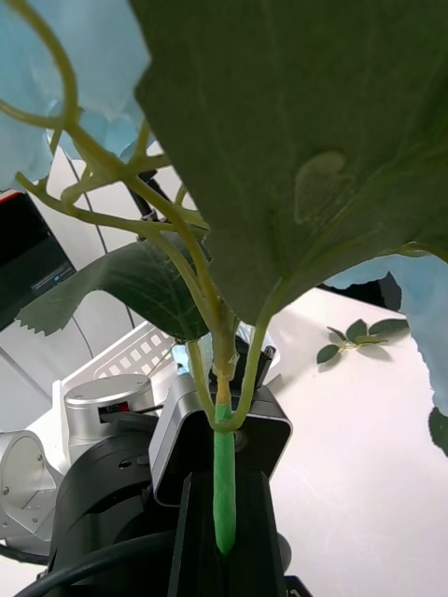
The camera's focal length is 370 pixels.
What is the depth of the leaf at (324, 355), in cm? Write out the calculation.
Actual size: about 4.2 cm
Opposite edges: (317, 363), (335, 345)
Size in pixels = sqrt((335 - 317)^2 + (363 - 345)^2) = 25 px
Depth = focal length * actual size / size in pixels = 370 * 4.2 / 25 = 62.2 cm
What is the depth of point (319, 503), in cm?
40.3
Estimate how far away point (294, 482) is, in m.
0.437
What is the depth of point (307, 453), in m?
0.460
